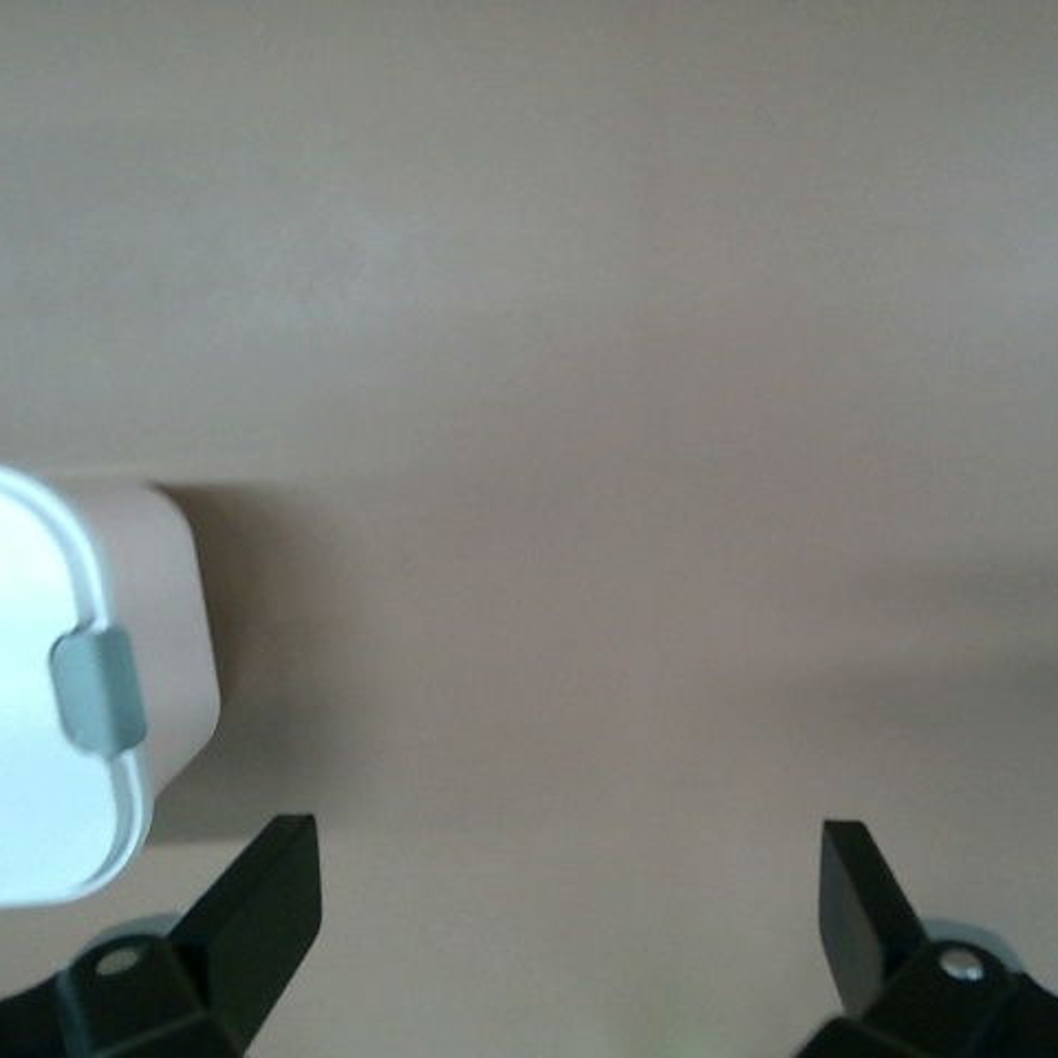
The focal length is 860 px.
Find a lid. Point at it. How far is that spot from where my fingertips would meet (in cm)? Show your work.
Where the fingertips would meet: pixel (579, 843), depth ≈ 16.4 cm
Lid: pixel (36, 721), depth ≈ 43.0 cm
Ahead = object depth - fingertip depth = 43.0 - 16.4 = 26.6 cm
Right of the fingertips ≈ -29.5 cm
Down from the fingertips ≈ 3.7 cm
Distance = sqrt(ahead^2 + right^2 + down^2) = sqrt(26.6^2 + (-29.5)^2 + 3.7^2) = 39.9 cm
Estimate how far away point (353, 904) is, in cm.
61.8
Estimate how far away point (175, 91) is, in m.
0.522
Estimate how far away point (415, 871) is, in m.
0.612
